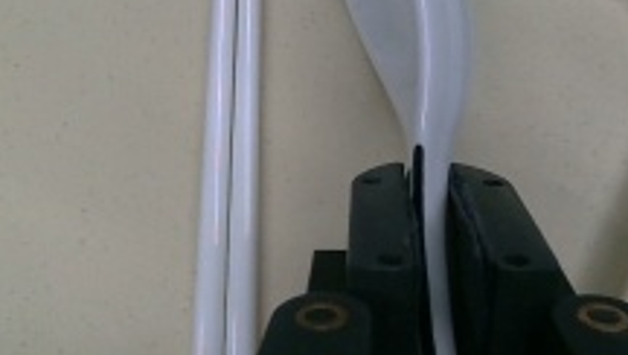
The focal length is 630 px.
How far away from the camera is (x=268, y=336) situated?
0.07 m

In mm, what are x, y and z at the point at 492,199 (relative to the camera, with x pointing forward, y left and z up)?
(97, -28, -3)

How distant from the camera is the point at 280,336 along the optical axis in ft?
0.23

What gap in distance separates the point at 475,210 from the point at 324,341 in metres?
0.04

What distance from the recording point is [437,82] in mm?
129

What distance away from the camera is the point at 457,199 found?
101 mm

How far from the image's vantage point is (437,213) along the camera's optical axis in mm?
110

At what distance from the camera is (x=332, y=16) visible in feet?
0.62

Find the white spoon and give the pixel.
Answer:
(405, 7)

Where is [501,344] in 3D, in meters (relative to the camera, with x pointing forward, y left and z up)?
(0.079, -0.024, -0.022)

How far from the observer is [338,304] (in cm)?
7.7

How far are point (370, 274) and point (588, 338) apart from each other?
0.03m

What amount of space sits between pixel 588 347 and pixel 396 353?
0.03 metres

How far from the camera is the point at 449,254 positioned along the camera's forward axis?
3.95 inches
